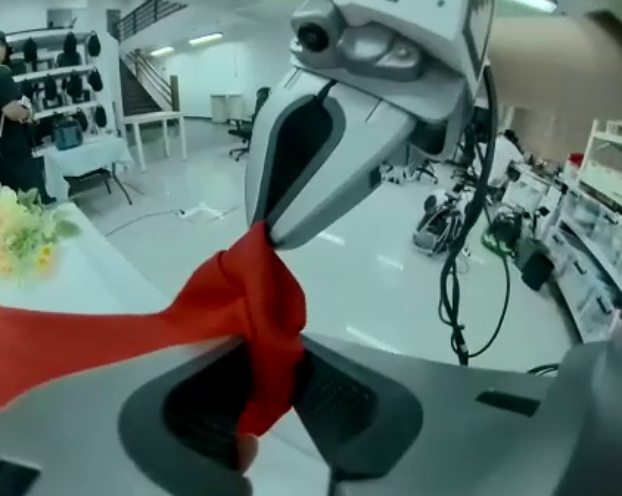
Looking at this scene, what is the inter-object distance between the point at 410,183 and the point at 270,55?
400.8 cm

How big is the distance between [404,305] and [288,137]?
60.54 inches

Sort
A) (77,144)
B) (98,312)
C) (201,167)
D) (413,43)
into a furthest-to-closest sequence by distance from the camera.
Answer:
1. (201,167)
2. (77,144)
3. (98,312)
4. (413,43)

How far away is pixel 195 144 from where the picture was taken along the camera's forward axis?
3.54m

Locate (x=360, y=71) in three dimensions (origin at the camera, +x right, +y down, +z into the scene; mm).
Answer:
(27, -84, 89)

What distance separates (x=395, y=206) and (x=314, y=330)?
1.91 m

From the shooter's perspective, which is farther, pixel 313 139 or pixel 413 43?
pixel 313 139

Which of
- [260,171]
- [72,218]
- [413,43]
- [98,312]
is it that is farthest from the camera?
[72,218]

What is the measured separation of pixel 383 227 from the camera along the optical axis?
2163 millimetres

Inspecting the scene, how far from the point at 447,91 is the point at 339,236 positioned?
1875 mm

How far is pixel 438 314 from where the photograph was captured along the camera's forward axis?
4.681 ft

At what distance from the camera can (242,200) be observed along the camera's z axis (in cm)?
216.7

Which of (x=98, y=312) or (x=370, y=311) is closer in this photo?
(x=98, y=312)

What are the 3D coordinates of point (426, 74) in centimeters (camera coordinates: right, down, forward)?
(5.5, -7.5, 7.9)

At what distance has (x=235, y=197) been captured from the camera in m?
2.19

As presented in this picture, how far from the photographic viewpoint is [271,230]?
0.12 metres

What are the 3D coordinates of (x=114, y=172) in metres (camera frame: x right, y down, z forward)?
(-1.796, -0.671, 1.480)

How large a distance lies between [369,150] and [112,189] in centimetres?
303.7

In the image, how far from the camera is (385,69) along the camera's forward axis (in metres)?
0.08

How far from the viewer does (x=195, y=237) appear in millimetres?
1607

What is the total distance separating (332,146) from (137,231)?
79.37 inches

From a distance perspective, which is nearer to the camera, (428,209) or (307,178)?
(307,178)

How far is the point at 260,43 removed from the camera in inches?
143.51
